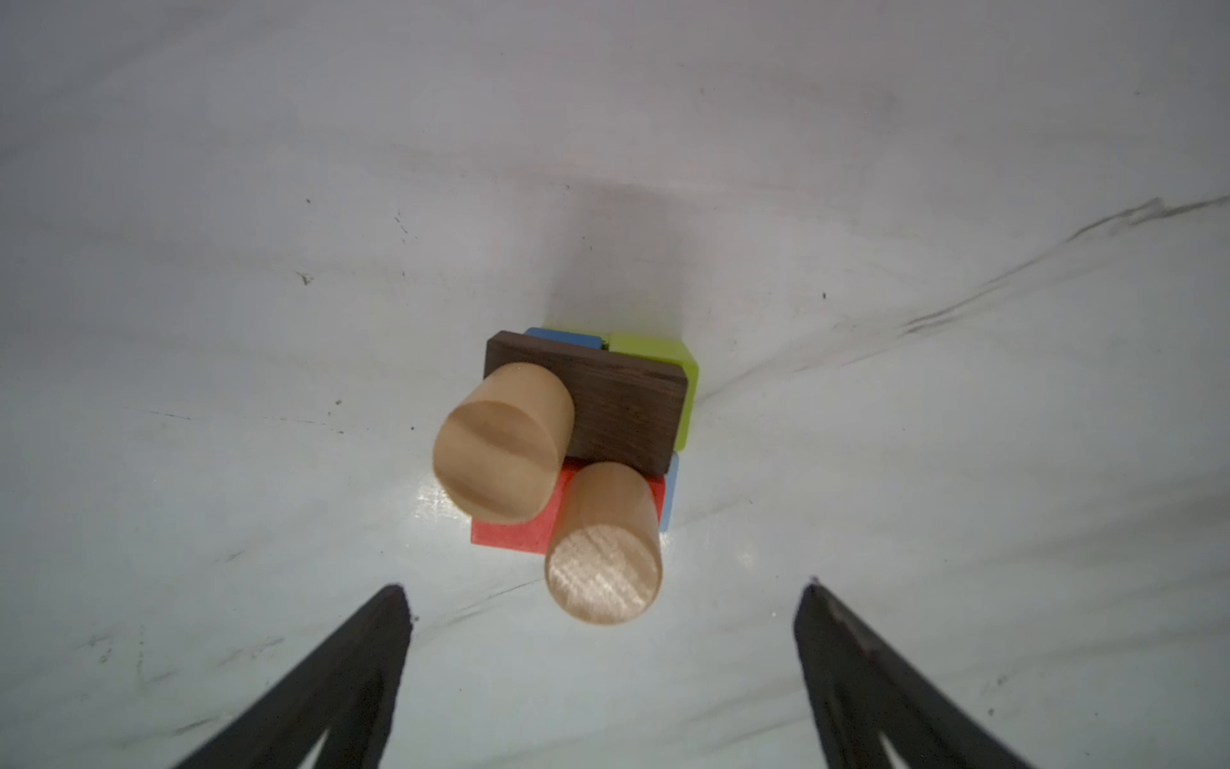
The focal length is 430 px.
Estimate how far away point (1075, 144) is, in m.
0.155
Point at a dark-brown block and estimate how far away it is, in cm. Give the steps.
Position in the image: (625, 391)
Endpoints: (569, 455), (590, 349)
Span in the image = sqrt((590 - 569)^2 + (455 - 349)^2) = 108 px
True span ≈ 3.1 cm
Distance = focal length * true span / span in the image = 430 * 3.1 / 108 = 12.3 cm
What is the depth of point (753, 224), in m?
0.168
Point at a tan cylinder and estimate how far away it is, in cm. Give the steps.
Position in the image: (501, 441)
Endpoints: (445, 421), (562, 460)
Span in the image = sqrt((562 - 445)^2 + (460 - 421)^2) = 123 px
True span ≈ 2.8 cm
Distance = focal length * true span / span in the image = 430 * 2.8 / 123 = 9.8 cm
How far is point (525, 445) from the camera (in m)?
0.099
